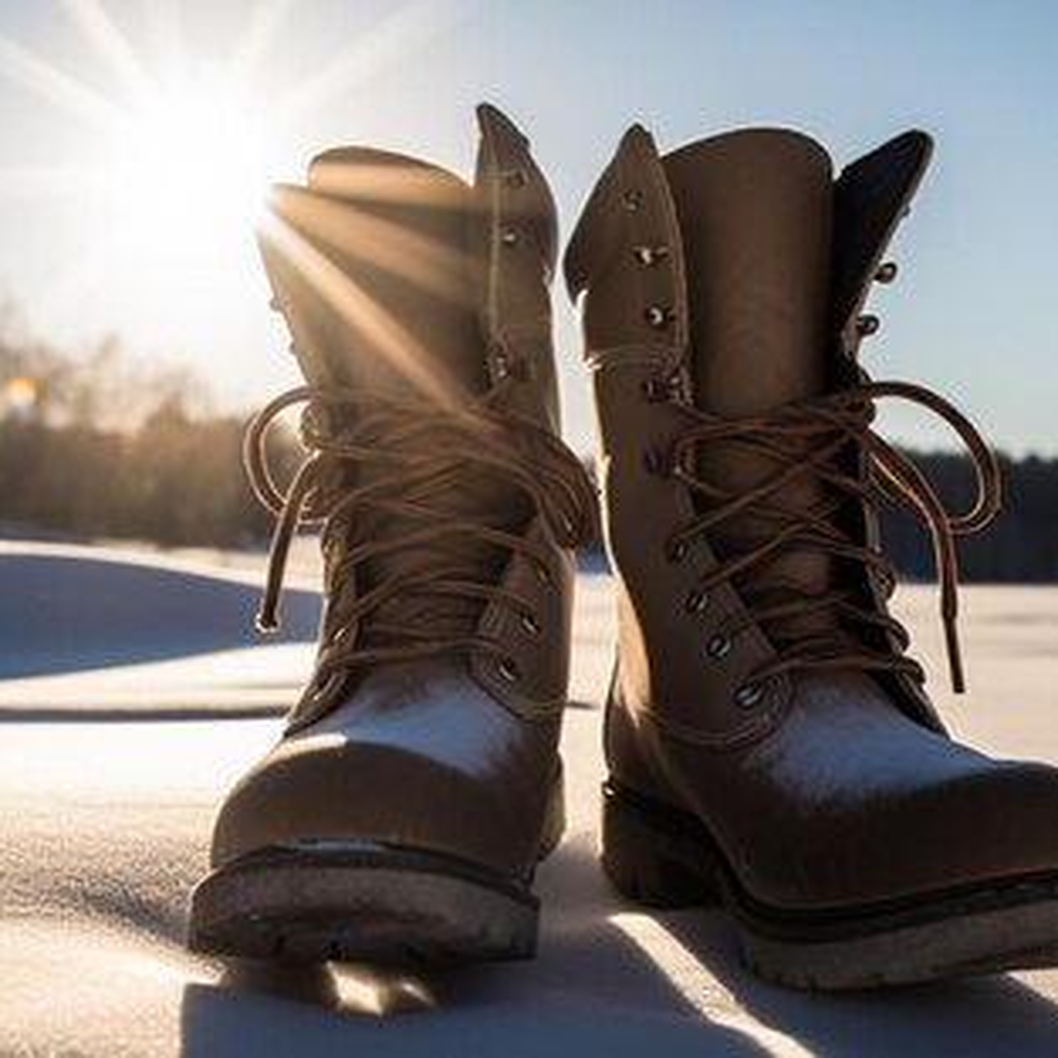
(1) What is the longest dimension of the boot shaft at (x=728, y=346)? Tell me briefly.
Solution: Estimated 8.4 inches.
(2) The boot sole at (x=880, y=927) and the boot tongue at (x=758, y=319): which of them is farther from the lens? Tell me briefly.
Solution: The boot tongue, by depth.
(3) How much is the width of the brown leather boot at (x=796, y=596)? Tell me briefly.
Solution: 5.2 inches, roughly.
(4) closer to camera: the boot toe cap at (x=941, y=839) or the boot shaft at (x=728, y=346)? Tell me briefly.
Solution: Closer: the boot toe cap
